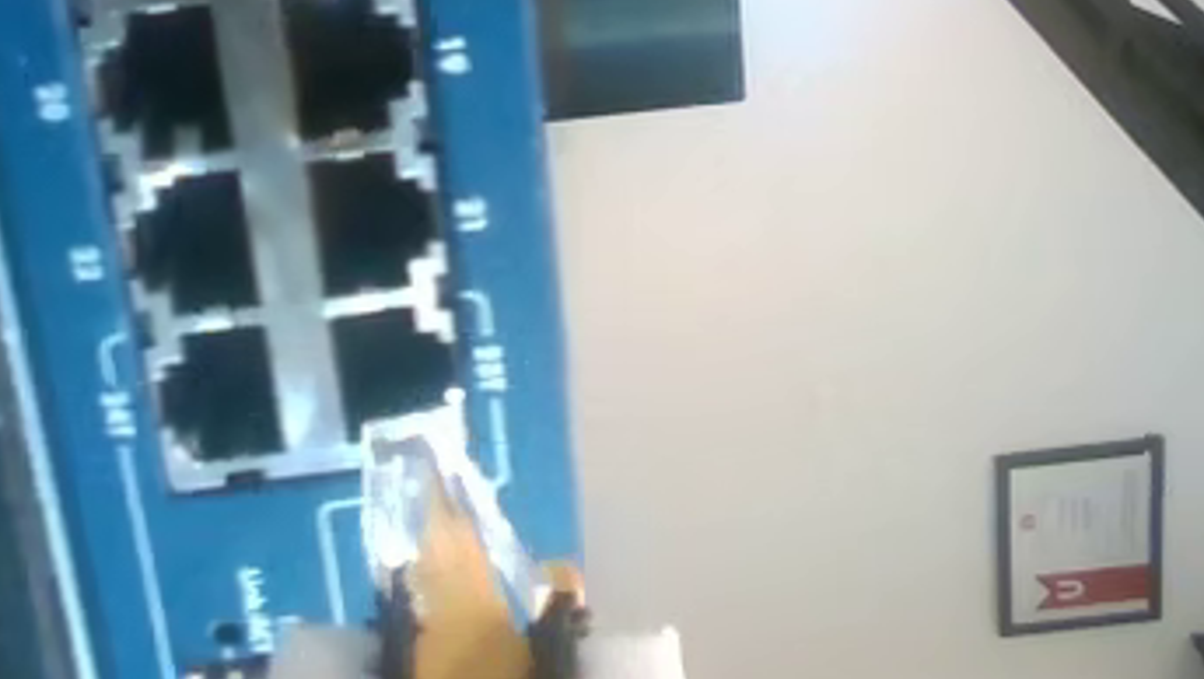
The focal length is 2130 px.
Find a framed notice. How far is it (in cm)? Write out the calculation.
Position in the image: (1076, 512)
Endpoints: (1000, 539), (1161, 535)
Span in pixels = √((1161 - 1000)² + (539 - 535)²) = 161 px
Real span ≈ 31.0 cm
Distance = focal length · real span / span in pixels = 2130 · 31.0 / 161 = 410.1 cm
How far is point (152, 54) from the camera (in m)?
0.166
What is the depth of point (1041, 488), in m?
3.963
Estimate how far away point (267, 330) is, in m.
0.176
